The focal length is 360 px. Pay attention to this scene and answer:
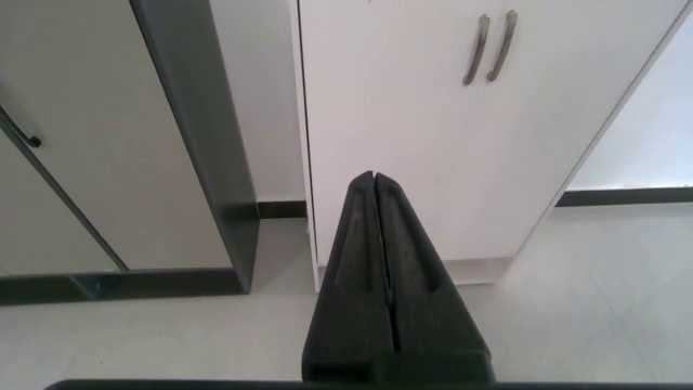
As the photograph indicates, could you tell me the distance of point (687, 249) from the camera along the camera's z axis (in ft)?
3.372

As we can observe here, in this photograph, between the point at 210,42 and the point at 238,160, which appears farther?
the point at 238,160

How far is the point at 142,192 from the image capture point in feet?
2.030

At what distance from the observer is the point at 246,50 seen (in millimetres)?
725

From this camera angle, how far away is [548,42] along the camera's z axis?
0.458m

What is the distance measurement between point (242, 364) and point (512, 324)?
2.173ft

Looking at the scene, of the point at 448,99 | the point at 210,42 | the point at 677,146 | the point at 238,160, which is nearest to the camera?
the point at 448,99

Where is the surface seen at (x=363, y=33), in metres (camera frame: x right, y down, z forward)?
(0.025, -0.204, 0.436)

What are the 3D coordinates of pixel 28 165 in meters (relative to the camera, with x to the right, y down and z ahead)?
(-0.498, -0.055, 0.565)

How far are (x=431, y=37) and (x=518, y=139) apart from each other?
0.787 ft

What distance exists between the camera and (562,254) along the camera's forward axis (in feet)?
3.322

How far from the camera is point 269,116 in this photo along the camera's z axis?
83.8cm

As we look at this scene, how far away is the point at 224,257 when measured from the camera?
0.784m

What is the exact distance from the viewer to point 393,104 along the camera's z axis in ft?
1.685

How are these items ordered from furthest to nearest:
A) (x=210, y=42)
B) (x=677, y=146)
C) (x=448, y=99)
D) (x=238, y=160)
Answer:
(x=677, y=146), (x=238, y=160), (x=210, y=42), (x=448, y=99)

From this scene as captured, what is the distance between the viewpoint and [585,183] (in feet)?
3.635

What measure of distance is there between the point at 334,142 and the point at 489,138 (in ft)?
0.818

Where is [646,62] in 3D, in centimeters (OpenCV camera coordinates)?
(41.8, -18.9, 48.5)

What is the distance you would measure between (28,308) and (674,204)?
190.8cm

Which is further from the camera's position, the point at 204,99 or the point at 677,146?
the point at 677,146

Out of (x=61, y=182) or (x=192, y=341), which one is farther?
(x=192, y=341)

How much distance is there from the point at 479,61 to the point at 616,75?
213 millimetres

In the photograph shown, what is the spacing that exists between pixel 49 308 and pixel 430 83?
1049mm
